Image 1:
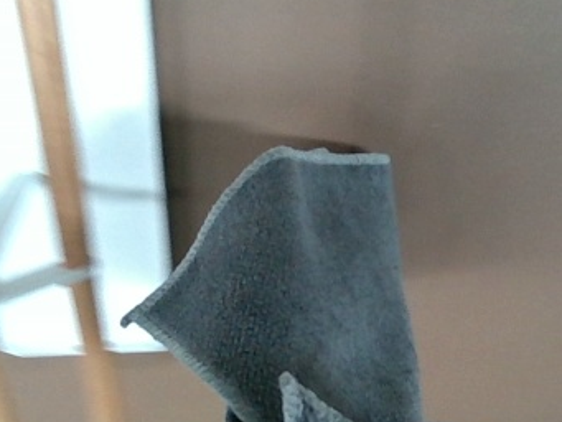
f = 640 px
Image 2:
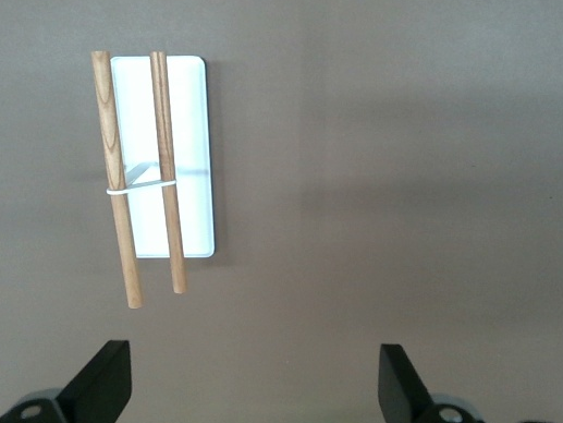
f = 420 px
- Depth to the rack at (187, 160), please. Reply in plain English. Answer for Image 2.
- The estimated depth of the rack at (187, 160) from the camera is 49.7 cm.
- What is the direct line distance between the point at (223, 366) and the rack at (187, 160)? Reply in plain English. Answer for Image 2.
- The Euclidean distance from the point at (223, 366) to the rack at (187, 160) measures 29.4 cm.
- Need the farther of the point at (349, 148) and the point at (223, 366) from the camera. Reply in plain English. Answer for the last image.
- In terms of distance to the camera, between the point at (349, 148) and the point at (223, 366) the larger belongs to the point at (223, 366).
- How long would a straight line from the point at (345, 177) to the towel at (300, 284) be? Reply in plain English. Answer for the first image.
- Measured point to point, the point at (345, 177) and the towel at (300, 284) are 8.2 cm apart.
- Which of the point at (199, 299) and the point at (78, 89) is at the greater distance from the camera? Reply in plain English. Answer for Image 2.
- As for the point at (199, 299) and the point at (78, 89), the farther away is the point at (199, 299).
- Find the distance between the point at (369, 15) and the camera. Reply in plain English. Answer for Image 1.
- As far as I can tell, the point at (369, 15) is 33.8 cm from the camera.
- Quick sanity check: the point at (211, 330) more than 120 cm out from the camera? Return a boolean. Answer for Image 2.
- false
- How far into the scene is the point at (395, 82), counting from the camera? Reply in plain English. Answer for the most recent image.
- Relative to the camera, the point at (395, 82) sits at a depth of 47.9 cm.
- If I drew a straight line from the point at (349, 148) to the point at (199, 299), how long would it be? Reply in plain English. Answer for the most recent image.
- The direct distance between the point at (349, 148) and the point at (199, 299) works out to 27.3 cm.
